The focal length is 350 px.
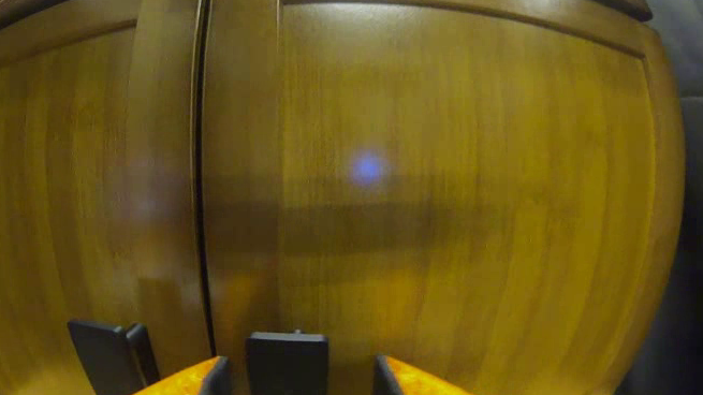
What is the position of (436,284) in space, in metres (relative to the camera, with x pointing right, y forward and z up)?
(0.039, 0.147, -0.044)

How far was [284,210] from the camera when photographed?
139mm

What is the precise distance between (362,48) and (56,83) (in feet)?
0.514

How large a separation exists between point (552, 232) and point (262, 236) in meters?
0.136

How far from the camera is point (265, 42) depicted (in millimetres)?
129

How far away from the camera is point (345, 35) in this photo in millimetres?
131

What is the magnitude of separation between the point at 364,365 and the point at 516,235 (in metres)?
0.101

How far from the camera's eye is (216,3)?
0.408 ft

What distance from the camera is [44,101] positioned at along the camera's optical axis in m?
0.121

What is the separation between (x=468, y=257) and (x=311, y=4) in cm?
14.3

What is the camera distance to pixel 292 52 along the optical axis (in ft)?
0.429

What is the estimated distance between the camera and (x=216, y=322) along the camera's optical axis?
142mm

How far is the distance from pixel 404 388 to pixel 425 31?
164 mm

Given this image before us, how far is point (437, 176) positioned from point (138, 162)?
0.427 ft

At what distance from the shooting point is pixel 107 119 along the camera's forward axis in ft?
0.416

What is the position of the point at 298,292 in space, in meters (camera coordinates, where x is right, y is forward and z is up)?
(-0.022, 0.144, -0.047)

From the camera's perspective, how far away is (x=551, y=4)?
0.435 ft

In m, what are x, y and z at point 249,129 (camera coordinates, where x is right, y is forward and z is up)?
(-0.041, 0.134, 0.032)
